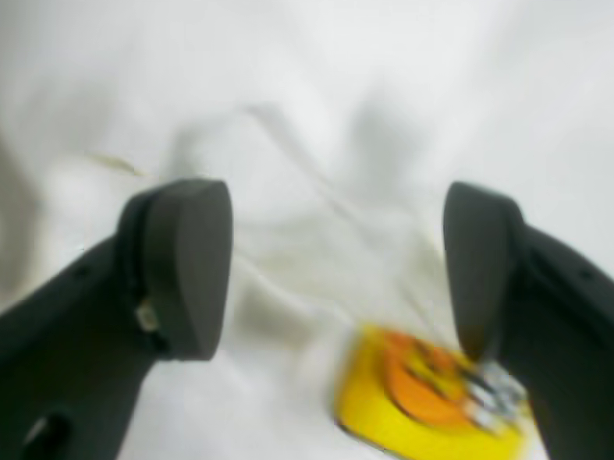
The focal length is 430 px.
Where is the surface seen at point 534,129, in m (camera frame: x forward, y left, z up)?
(0.202, -0.111, 0.049)

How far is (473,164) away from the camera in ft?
0.67

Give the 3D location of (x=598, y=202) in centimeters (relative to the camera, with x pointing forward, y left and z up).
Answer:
(18.6, -13.3, 1.3)

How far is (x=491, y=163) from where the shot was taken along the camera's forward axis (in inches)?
8.01

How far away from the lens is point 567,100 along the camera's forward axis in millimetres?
201

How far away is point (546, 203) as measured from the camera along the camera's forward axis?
192 mm

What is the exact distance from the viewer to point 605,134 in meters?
0.19

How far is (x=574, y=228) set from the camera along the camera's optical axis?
0.19 meters

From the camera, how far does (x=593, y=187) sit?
0.618ft

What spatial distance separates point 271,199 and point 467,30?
0.14m

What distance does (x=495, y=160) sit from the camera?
0.20m

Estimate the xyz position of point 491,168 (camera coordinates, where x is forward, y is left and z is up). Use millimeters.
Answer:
(203, -90, 30)

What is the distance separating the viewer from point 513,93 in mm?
209
